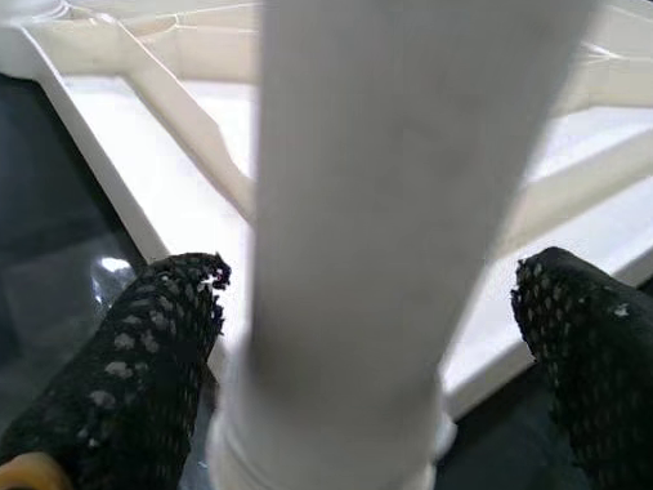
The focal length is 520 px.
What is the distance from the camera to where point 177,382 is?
0.232 ft

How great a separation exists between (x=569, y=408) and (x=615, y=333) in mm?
14

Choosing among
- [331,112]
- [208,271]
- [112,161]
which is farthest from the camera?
[112,161]

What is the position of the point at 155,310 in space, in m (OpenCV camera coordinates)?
(-0.024, 0.009, 0.075)

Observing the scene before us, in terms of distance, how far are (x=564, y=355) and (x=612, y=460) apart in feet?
0.057

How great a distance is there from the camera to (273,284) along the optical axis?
8.4 cm

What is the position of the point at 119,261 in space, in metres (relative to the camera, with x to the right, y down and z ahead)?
(-0.084, 0.006, 0.211)

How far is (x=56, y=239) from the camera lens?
0.724 feet

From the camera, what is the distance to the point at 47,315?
7.52 inches

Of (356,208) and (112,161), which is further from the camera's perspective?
(112,161)

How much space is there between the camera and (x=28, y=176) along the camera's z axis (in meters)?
0.254

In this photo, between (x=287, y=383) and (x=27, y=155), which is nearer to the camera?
(x=287, y=383)

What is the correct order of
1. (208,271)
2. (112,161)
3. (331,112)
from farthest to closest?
1. (112,161)
2. (208,271)
3. (331,112)

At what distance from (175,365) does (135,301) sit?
0.012m

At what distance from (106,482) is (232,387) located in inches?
1.85

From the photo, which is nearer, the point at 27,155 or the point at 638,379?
the point at 638,379

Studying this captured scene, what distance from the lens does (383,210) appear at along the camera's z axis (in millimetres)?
66

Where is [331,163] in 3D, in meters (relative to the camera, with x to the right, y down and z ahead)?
(0.001, -0.010, 0.064)

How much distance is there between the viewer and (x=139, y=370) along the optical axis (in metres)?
0.065

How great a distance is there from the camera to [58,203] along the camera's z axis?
0.783ft

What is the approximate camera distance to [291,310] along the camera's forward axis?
0.083 meters

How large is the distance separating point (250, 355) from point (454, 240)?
0.142 feet

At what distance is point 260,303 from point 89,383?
32 millimetres
